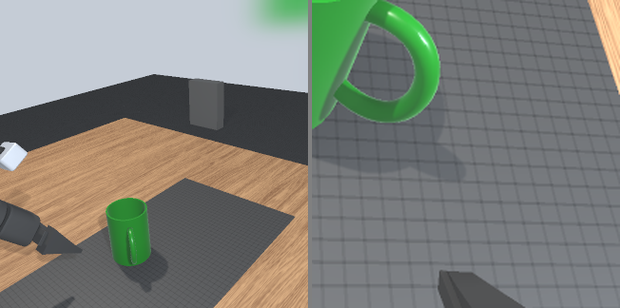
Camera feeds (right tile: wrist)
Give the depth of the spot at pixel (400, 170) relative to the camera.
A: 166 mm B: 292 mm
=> B: 292 mm
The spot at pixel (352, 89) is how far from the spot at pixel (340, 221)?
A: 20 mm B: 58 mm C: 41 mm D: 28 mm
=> B: 58 mm
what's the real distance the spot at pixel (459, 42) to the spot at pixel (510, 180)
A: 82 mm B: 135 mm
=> A: 82 mm
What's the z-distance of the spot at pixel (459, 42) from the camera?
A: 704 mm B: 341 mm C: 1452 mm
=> B: 341 mm
